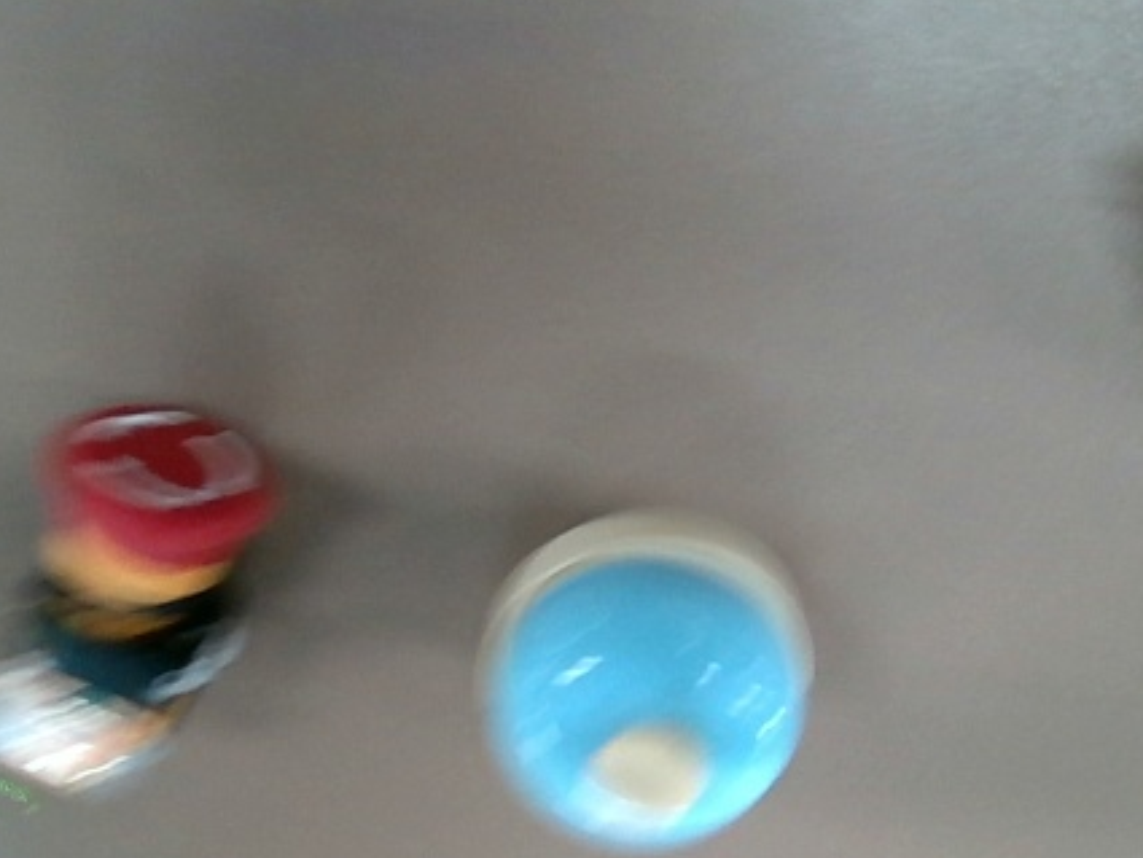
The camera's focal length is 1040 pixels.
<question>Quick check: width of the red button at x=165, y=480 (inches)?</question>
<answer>roughly 1.6 in</answer>
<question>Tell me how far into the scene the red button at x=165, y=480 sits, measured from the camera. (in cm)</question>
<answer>roughly 18.7 cm</answer>
